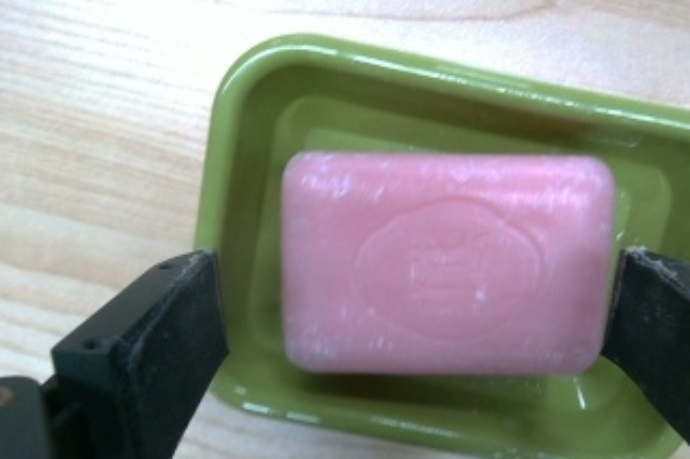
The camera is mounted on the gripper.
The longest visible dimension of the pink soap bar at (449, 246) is 2.5 inches.
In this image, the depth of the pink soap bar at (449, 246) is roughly 3.8 inches.
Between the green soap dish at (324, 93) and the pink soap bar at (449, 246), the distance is 2.0 inches.
